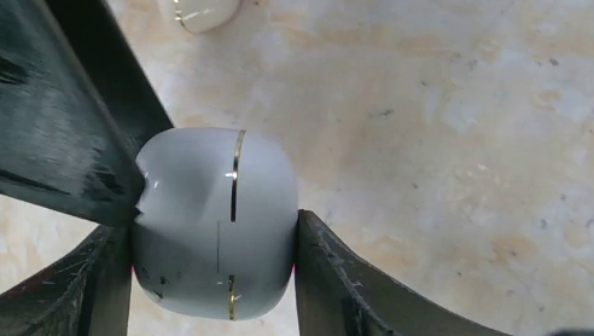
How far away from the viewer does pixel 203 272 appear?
128mm

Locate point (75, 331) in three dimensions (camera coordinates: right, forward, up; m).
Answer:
(-0.034, 0.077, -0.025)

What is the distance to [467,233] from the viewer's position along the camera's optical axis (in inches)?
8.49

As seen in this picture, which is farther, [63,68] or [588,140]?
[588,140]

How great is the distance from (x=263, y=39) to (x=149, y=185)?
0.496ft

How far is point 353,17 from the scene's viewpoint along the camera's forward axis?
0.24 m

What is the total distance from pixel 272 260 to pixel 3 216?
0.28 m

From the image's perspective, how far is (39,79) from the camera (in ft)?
0.32

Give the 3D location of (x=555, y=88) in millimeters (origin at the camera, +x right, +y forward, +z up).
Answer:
(96, 207, 30)

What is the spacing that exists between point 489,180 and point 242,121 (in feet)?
0.38

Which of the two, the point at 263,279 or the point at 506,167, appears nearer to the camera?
the point at 263,279

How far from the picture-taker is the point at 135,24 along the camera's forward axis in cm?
29.5

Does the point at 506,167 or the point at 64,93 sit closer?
the point at 64,93

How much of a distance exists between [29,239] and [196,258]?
0.24 metres

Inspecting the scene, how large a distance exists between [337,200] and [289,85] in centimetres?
6.0

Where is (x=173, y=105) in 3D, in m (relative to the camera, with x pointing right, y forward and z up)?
(-0.068, 0.279, 0.034)

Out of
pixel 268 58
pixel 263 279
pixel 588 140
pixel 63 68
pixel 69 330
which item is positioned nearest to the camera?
pixel 69 330

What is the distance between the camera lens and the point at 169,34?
28.4 cm

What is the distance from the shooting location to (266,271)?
0.13 meters

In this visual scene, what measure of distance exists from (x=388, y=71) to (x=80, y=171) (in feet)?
0.53

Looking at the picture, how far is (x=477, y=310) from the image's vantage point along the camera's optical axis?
21.2 cm

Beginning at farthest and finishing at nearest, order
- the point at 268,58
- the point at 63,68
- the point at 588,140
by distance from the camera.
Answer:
the point at 268,58 > the point at 588,140 > the point at 63,68

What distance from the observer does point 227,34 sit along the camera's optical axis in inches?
10.57
